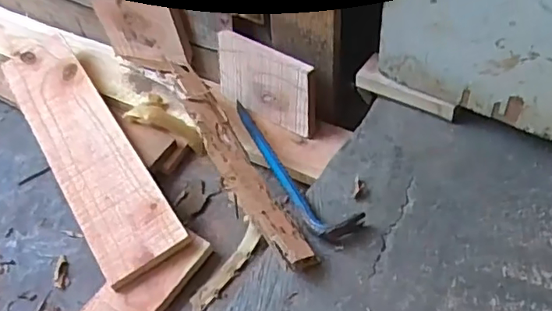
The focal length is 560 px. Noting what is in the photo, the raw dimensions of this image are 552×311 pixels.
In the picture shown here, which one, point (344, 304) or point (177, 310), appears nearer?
point (344, 304)

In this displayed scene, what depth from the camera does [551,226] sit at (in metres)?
0.634

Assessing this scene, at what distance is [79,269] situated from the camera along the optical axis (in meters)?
0.772

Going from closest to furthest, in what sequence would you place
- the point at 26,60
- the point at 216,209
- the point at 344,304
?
the point at 344,304, the point at 216,209, the point at 26,60

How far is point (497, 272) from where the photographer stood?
60.1 cm

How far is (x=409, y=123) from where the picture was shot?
2.403 ft

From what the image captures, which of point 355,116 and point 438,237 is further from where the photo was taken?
point 355,116

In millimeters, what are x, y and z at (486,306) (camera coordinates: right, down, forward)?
(218, 157, 578)

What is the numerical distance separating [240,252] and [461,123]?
0.341 m

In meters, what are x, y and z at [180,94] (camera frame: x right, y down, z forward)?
(-0.137, -0.088, 0.797)

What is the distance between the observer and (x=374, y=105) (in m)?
0.777

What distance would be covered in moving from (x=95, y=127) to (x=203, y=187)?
7.50 inches

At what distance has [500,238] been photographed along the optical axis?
0.626 metres

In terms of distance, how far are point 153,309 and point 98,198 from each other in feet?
0.599

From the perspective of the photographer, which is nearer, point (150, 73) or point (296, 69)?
point (296, 69)

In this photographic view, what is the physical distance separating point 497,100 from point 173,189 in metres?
0.470

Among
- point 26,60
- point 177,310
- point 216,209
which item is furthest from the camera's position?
point 26,60

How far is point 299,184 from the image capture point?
2.600ft

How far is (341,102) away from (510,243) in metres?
0.331

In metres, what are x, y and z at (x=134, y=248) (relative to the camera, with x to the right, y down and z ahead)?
(-0.188, 0.123, 0.738)

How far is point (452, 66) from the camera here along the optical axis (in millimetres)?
669

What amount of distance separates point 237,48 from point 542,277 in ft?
1.690

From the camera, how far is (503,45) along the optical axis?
1.996 ft
